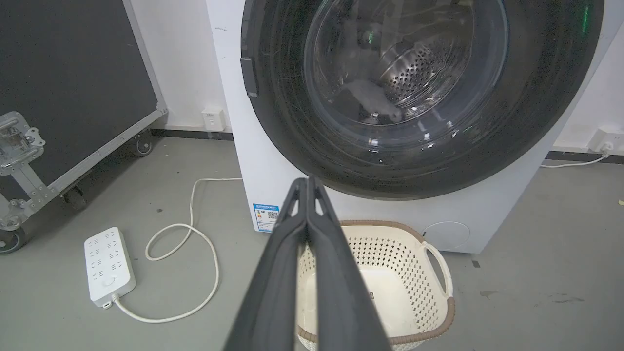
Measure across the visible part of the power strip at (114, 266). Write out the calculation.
Actual span ~ 11.1 cm
Edge pixels: (87, 274), (129, 262)
Span in the image = sqrt((129 - 87)**2 + (274 - 262)**2) = 44 px
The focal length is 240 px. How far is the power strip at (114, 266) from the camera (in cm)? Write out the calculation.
Distance = focal length * actual span / span in the image = 240 * 11.1 / 44 = 60.5 cm
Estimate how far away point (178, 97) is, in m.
1.11
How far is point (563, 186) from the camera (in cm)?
87.8
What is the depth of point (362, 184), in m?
0.48
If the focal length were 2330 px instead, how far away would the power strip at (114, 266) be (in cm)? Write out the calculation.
Distance = focal length * actual span / span in the image = 2330 * 11.1 / 44 = 587.8 cm
